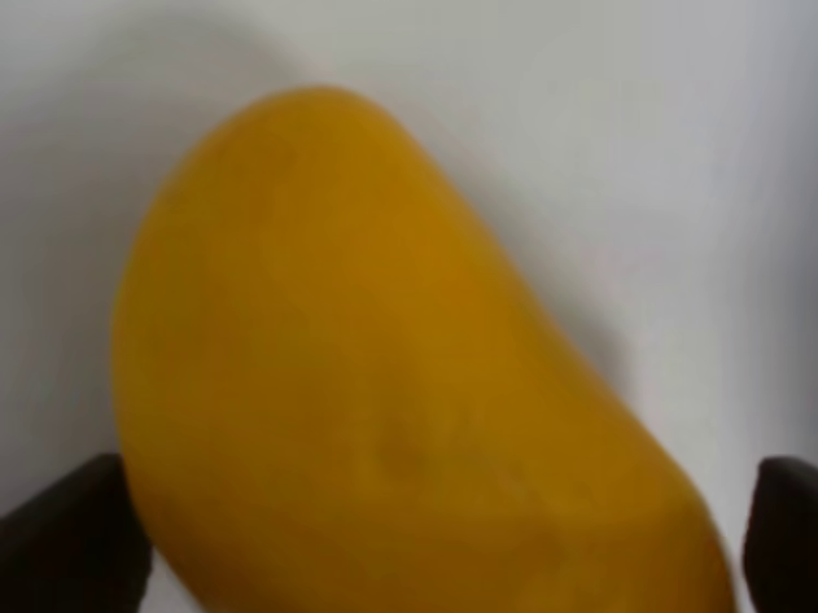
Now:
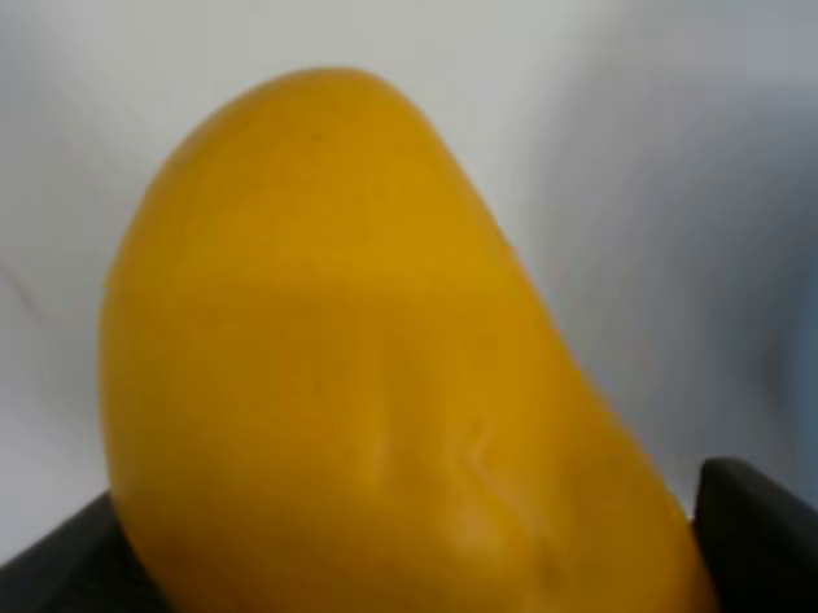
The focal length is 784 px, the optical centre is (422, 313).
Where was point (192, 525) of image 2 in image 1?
on the gripper
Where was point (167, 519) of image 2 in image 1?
on the gripper
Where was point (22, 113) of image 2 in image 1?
out of view
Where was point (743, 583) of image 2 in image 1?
on the gripper
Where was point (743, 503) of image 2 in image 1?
on the gripper
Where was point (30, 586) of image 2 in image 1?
on the gripper
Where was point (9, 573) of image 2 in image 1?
on the gripper
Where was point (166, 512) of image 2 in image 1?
on the gripper
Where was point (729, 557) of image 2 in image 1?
on the gripper
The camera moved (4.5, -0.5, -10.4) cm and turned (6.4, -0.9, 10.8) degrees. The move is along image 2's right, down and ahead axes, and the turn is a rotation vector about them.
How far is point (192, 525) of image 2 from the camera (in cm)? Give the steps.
Match in image 1: it moves with the camera, so can't triangulate
Depth by eye: about 7.9 cm
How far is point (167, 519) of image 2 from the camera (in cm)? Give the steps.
Match in image 1: it moves with the camera, so can't triangulate
Depth by eye: about 8.1 cm
